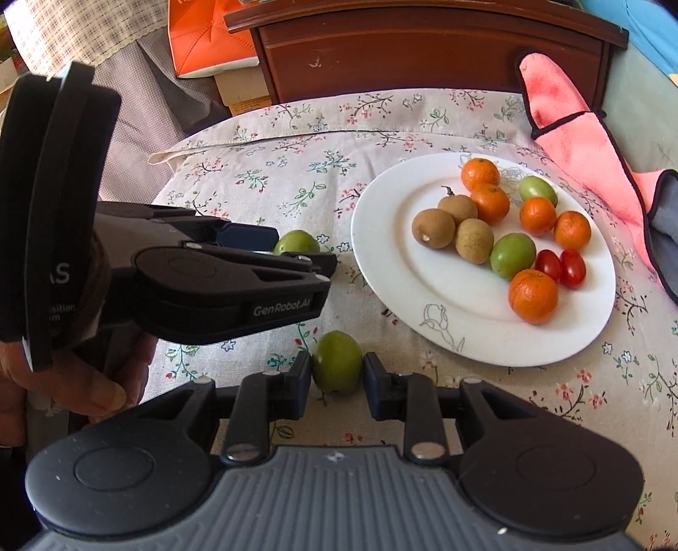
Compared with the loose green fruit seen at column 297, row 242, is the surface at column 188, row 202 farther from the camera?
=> Yes
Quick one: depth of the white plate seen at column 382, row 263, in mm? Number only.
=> 196
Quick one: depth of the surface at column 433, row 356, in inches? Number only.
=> 6.5
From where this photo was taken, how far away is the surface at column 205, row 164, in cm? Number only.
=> 35.2
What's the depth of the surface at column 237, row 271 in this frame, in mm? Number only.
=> 116
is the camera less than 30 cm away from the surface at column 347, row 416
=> Yes
